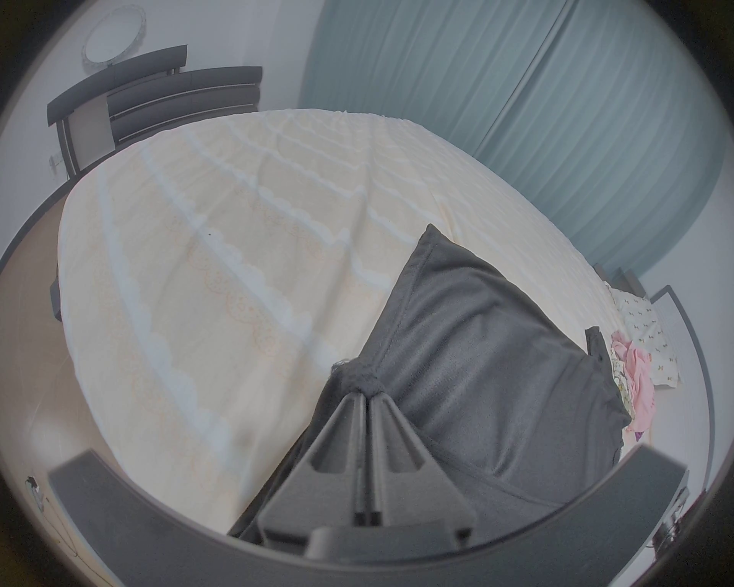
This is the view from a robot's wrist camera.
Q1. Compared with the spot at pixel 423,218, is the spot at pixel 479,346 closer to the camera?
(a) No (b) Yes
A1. b

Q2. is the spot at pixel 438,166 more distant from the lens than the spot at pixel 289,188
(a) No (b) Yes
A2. b

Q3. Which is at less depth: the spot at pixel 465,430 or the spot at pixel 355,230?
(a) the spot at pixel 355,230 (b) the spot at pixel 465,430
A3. b

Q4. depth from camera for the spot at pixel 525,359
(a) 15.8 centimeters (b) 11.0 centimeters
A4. a

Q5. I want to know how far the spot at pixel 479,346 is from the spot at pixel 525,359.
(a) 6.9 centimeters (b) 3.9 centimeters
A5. a

